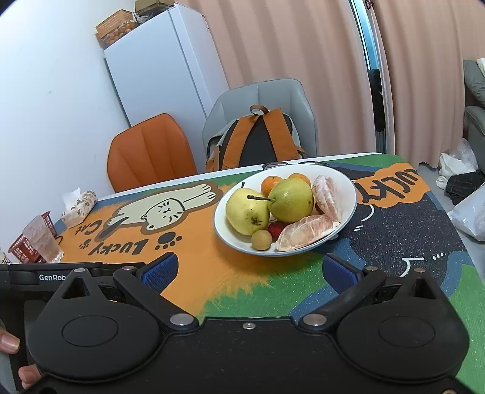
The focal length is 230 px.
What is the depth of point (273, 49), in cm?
121.7
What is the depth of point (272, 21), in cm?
110.1
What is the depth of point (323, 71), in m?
1.231
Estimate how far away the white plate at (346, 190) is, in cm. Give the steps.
Actual size ≈ 19.8 cm
Edges: (214, 222), (356, 198)
Size in pixels = sqrt((356 - 214)^2 + (222 - 198)^2) = 144 px
Depth = focal length * actual size / size in pixels = 230 * 19.8 / 144 = 31.6 cm
